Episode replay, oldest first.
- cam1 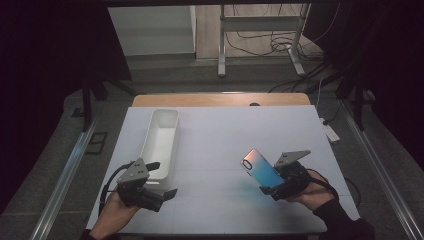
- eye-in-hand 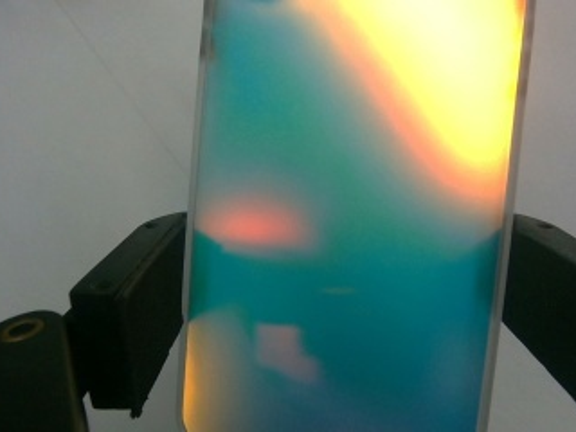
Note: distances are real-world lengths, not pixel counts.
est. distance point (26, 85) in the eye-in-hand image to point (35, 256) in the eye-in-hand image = 0.108 metres
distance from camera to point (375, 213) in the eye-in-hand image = 0.078 metres
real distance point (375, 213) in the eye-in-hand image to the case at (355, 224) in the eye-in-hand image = 0.005 metres
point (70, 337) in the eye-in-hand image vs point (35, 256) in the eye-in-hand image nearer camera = Point (70, 337) in the eye-in-hand image
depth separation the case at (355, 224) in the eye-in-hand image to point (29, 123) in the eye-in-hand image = 0.145 metres
